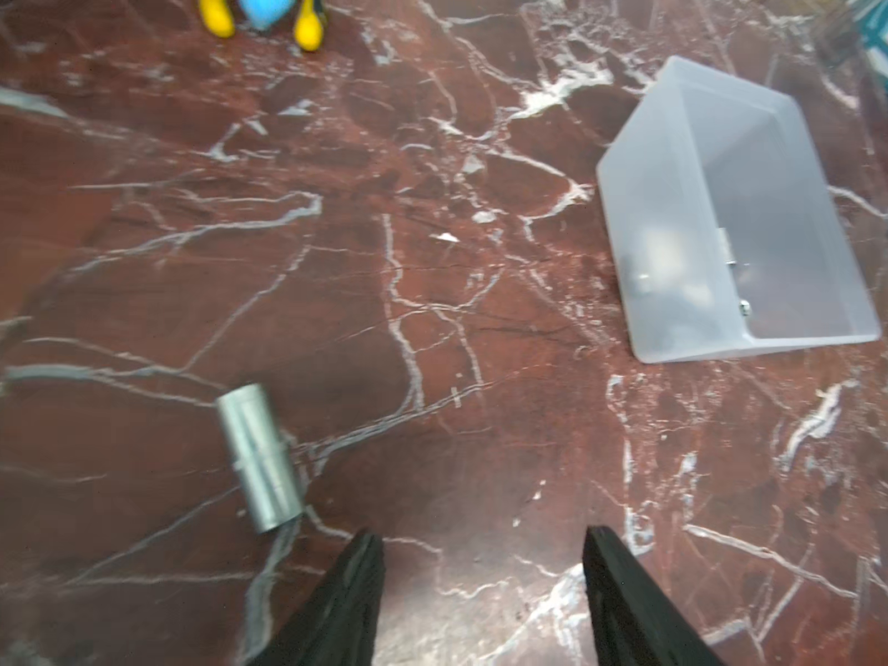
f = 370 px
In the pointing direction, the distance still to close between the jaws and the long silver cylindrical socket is 1.5 inches.
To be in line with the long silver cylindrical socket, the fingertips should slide 3.1 inches left.
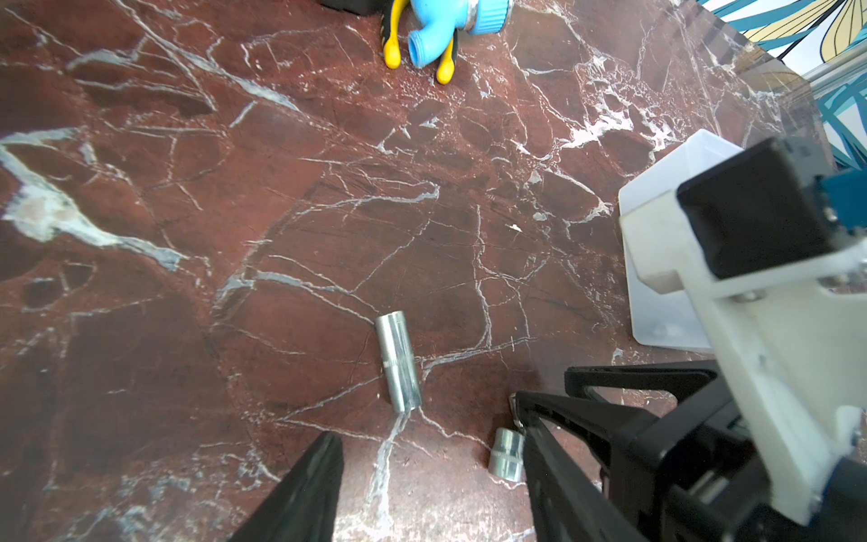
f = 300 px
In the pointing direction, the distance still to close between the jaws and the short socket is 1.8 inches.
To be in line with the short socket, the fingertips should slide 1.6 inches right.
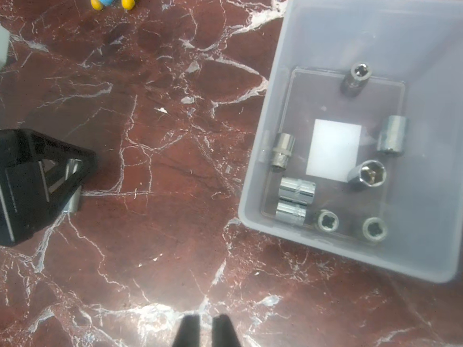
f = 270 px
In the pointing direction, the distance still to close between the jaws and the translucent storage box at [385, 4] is 4.9 inches.
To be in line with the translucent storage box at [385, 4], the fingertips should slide 4.3 inches right.
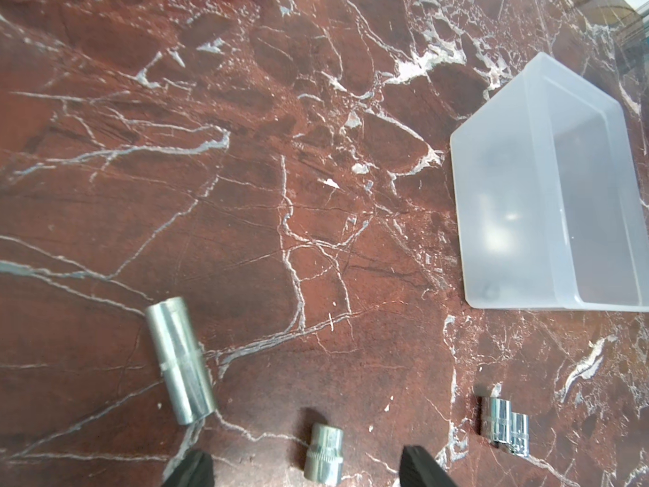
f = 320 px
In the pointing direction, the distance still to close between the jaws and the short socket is 1.4 inches.
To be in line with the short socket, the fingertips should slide 0.4 inches right.
